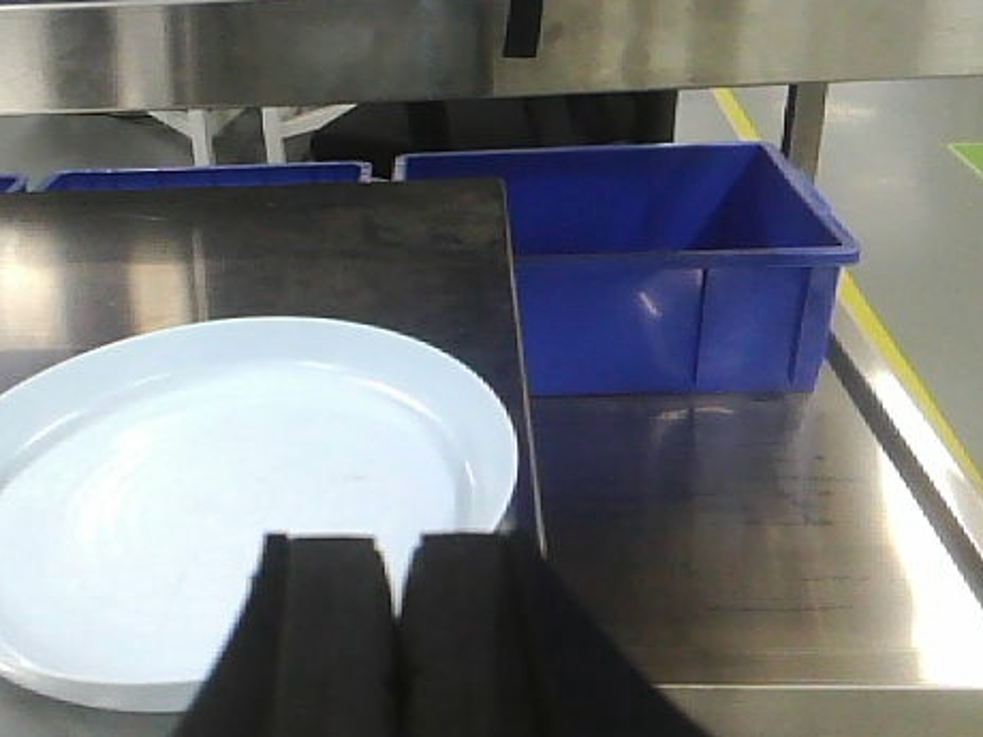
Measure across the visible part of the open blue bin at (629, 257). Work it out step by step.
Real size ≈ 27.5 cm
Endpoints: (626, 147), (634, 391)
Size in the image = √((634 - 626)² + (391 - 147)²) = 244 px
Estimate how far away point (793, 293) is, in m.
1.05
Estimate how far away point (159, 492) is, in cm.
35.3
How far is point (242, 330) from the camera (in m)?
0.41
